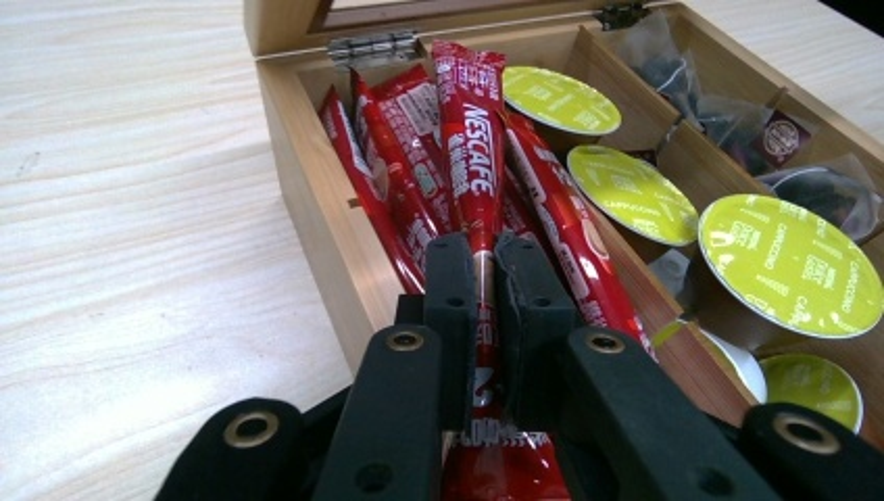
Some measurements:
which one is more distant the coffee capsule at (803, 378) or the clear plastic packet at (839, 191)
It would be the clear plastic packet.
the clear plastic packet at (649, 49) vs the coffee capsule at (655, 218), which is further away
The clear plastic packet, it's more distant.
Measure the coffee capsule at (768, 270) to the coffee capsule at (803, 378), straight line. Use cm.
Approximately 4.7 centimetres.
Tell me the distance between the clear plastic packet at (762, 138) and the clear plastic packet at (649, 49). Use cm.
Best guess: 6.4 centimetres.
